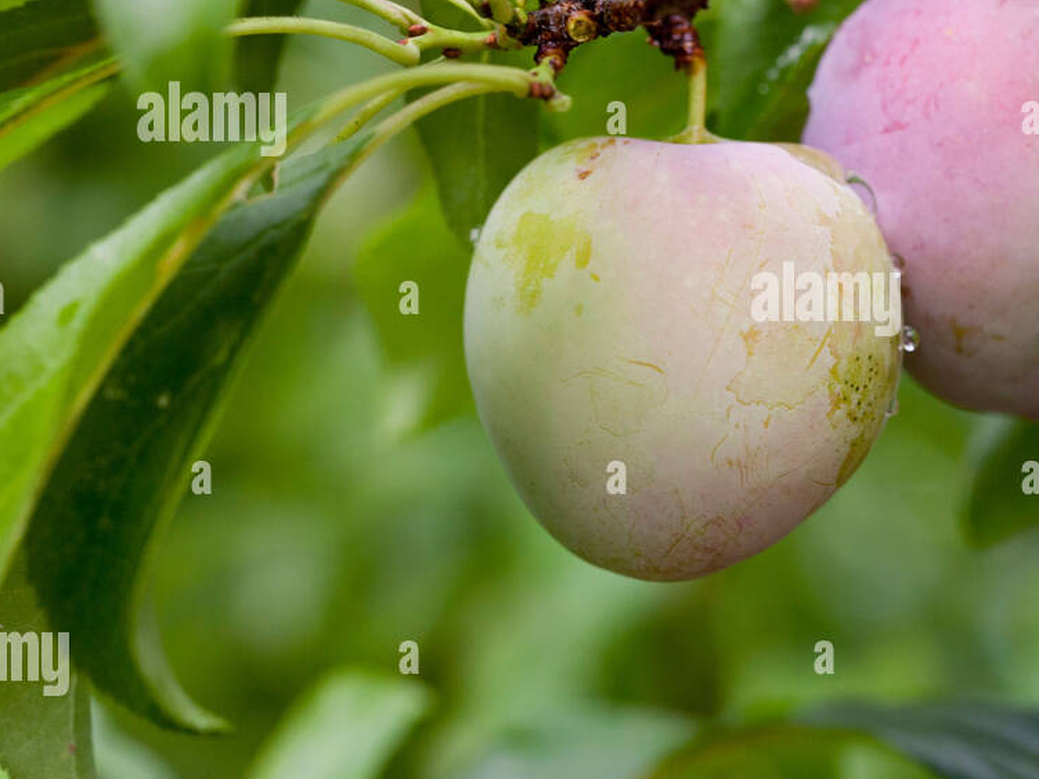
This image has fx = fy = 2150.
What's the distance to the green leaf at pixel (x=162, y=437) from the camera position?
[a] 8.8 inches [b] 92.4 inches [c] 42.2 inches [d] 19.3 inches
a
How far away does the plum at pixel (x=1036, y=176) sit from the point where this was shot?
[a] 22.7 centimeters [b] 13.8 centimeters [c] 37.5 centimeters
a
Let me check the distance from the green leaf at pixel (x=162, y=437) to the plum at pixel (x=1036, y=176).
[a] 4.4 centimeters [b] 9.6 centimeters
b
